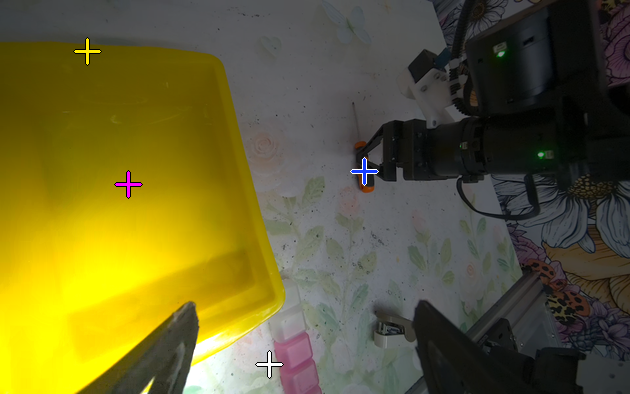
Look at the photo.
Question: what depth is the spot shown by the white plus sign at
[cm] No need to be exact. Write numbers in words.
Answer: twenty-six centimetres

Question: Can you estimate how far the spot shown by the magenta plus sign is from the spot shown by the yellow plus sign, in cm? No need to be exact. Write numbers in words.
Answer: eleven centimetres

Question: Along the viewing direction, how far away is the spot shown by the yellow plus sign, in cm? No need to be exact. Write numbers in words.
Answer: eighteen centimetres

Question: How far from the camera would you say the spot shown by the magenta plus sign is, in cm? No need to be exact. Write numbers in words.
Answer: twenty-three centimetres

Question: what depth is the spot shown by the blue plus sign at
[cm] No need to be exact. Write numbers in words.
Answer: thirty-five centimetres

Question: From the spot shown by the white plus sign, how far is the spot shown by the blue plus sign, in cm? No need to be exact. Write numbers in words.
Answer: twenty-seven centimetres

